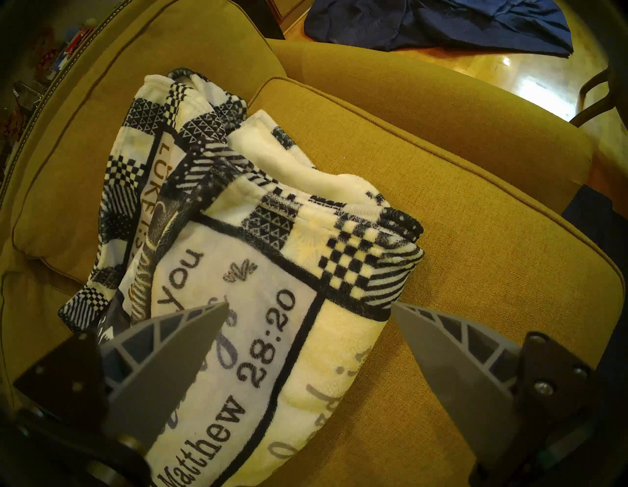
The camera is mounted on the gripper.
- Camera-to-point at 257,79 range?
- Close to 423 mm.
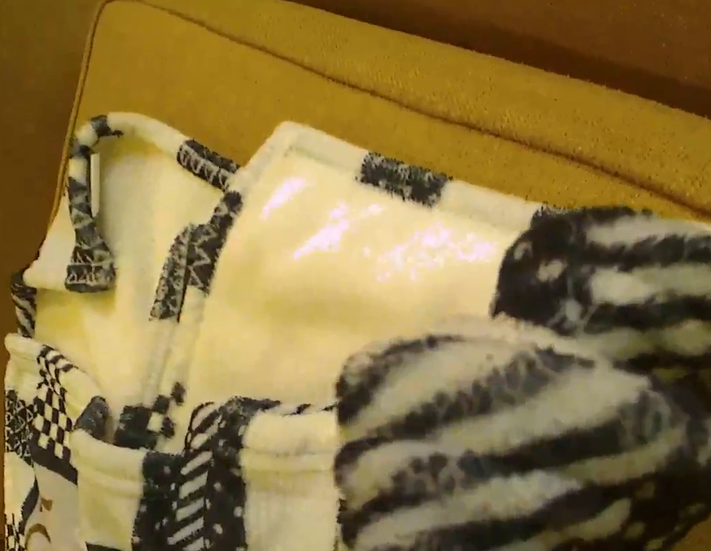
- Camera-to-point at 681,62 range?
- Close to 291 mm.
